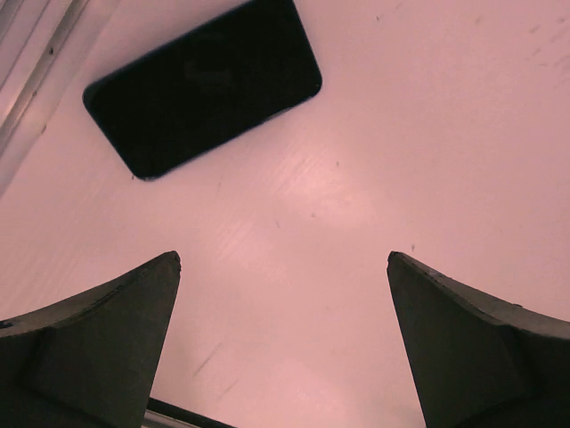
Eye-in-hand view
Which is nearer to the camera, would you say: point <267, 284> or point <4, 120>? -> point <4, 120>
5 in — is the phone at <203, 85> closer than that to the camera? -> no
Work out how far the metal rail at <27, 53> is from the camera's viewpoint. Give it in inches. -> About 8.3 in.
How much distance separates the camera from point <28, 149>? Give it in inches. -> The depth is 9.1 in.
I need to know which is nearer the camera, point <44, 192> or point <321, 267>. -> Should be point <44, 192>.
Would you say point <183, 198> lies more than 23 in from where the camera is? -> no
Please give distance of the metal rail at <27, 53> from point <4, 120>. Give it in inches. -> Roughly 1.7 in in a straight line.
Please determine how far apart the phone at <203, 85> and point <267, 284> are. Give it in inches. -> Estimated: 6.7 in.
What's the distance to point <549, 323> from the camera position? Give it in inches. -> Around 3.0 in.
